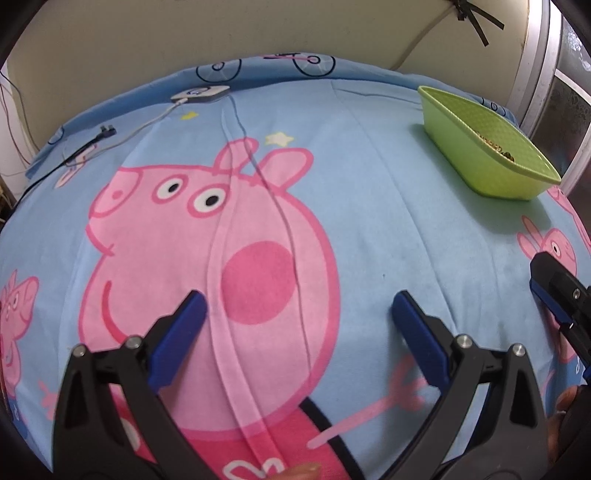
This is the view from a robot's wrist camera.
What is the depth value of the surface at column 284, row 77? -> about 298 mm
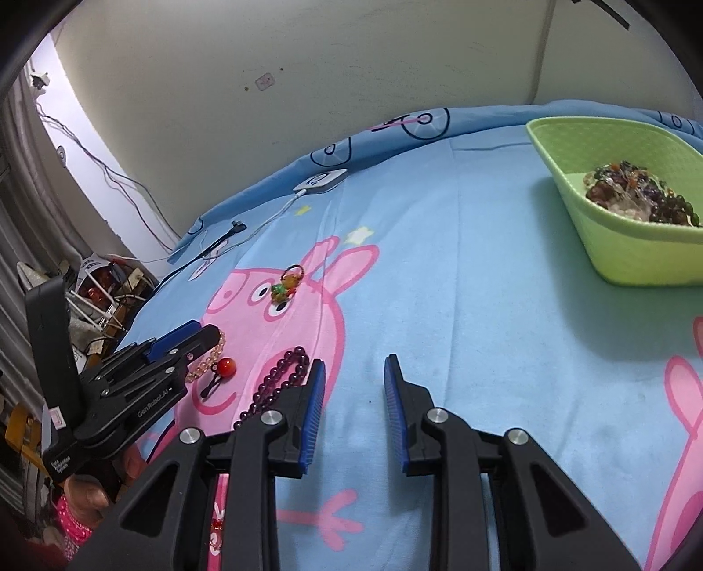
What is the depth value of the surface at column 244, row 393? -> about 170 mm
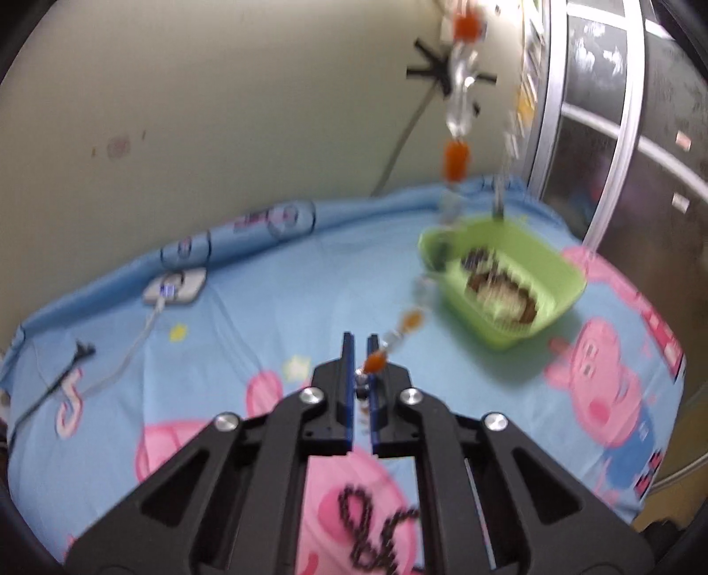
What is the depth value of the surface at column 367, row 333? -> about 267 mm
